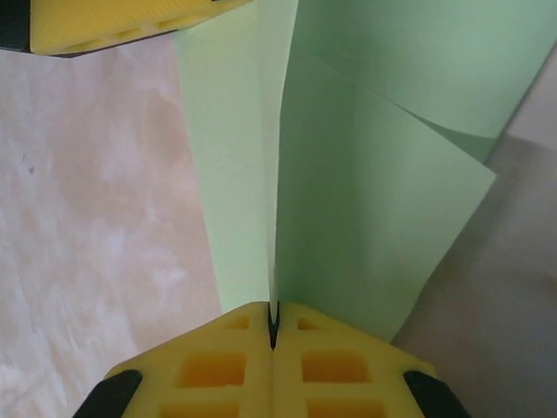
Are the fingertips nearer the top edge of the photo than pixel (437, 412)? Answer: yes
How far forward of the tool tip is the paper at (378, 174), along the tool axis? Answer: approximately 0.6 cm
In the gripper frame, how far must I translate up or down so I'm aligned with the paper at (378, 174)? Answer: 3.5 cm up
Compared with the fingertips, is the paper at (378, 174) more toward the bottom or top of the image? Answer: top
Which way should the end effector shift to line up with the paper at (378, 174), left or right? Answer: right
